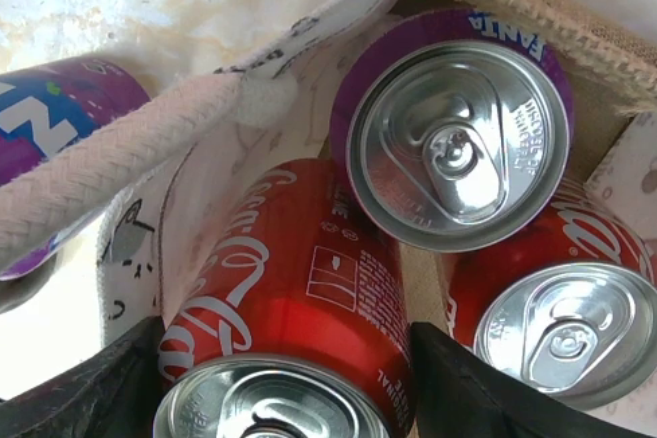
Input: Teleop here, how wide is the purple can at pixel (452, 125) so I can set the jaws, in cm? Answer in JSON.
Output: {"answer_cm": 6.0}
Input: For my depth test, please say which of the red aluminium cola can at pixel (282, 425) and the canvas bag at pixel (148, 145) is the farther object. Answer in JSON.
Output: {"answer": "red aluminium cola can"}
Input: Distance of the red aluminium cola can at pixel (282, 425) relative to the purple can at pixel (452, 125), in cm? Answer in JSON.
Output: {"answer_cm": 8.1}
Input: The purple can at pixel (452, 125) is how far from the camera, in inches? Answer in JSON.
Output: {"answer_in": 5.1}
